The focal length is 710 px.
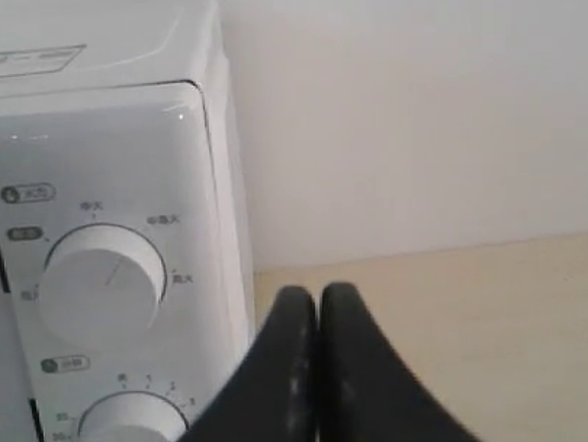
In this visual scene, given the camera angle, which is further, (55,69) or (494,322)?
(494,322)

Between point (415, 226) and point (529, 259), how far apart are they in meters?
0.103

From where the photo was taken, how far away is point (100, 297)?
27.0cm

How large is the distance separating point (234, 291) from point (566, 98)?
15.68 inches

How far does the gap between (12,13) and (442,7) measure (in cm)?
33.3

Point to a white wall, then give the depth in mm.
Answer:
(508,16), 567 mm

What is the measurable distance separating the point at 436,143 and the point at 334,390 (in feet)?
1.783

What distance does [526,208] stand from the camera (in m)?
0.649

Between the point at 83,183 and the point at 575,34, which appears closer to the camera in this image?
the point at 83,183

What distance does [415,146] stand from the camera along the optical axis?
0.613 meters

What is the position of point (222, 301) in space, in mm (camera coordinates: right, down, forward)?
(-29, 33, 303)

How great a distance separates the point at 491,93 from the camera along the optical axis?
596mm

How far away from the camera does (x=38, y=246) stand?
0.277 m

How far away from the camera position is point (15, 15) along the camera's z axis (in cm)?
52.5

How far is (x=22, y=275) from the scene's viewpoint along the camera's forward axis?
282 millimetres

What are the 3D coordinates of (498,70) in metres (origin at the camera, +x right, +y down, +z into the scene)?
(0.172, -0.126, 0.587)

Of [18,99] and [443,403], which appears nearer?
[18,99]

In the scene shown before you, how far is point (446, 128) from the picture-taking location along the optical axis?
1.994 ft
